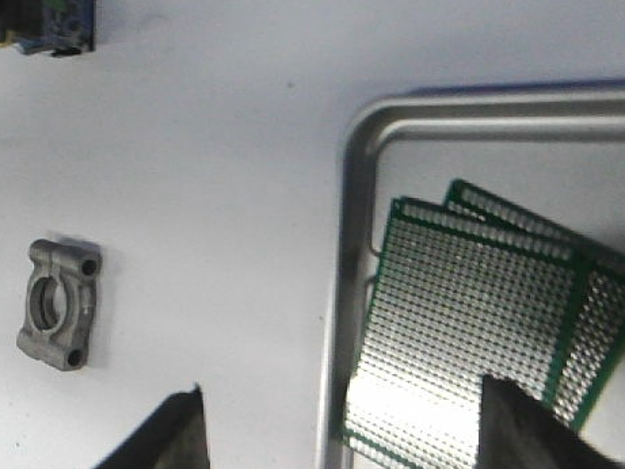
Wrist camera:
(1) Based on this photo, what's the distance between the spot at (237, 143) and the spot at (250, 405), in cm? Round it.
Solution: 10cm
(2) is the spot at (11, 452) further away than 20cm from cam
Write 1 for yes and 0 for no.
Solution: 1
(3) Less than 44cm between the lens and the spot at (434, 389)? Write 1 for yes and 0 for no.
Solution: 1
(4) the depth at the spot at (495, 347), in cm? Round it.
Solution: 19cm
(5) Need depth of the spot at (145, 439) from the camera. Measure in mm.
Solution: 95mm
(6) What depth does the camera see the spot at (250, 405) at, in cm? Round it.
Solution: 24cm
